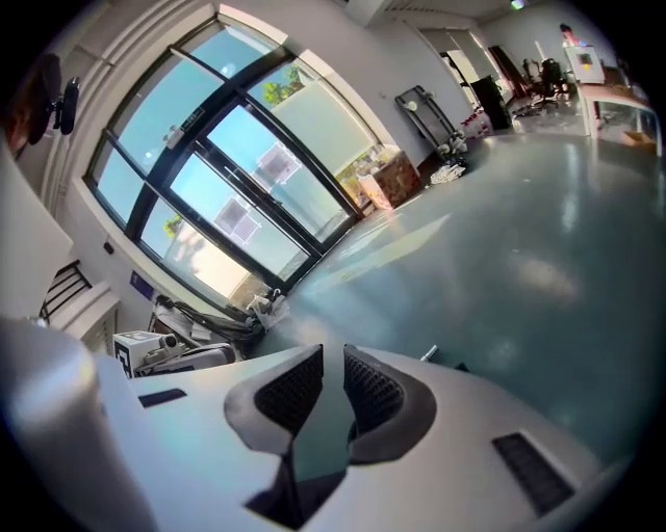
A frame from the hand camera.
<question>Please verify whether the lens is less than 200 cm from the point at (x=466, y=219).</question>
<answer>yes</answer>
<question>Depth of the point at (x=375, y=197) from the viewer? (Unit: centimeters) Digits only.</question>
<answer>200.9</answer>
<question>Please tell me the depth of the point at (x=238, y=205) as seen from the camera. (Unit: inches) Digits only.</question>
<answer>71.4</answer>
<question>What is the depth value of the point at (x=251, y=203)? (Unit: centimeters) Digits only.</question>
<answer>184.1</answer>
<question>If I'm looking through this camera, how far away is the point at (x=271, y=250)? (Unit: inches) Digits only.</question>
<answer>85.8</answer>
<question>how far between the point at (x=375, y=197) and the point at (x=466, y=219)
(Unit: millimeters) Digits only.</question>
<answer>1271</answer>
